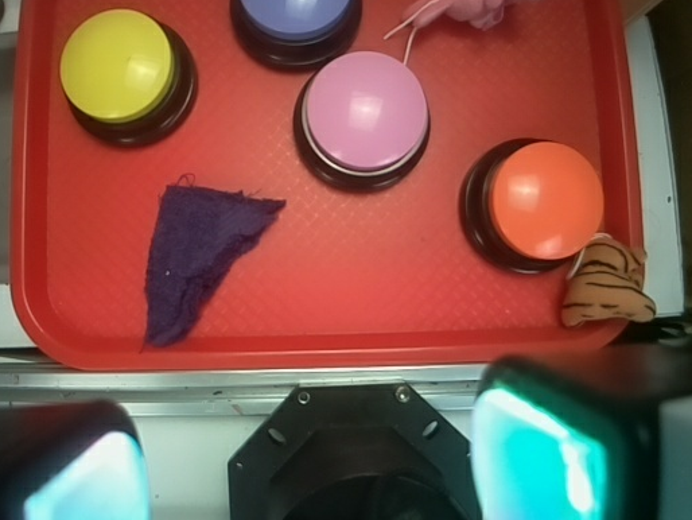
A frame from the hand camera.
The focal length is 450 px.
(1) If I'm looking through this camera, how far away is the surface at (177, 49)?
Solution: 10.6 inches
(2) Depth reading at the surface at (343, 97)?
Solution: 10.4 inches
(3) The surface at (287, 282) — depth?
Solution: 11.4 inches
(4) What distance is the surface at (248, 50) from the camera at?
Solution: 11.7 inches
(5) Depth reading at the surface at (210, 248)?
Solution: 10.5 inches
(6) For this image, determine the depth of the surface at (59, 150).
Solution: 11.1 inches
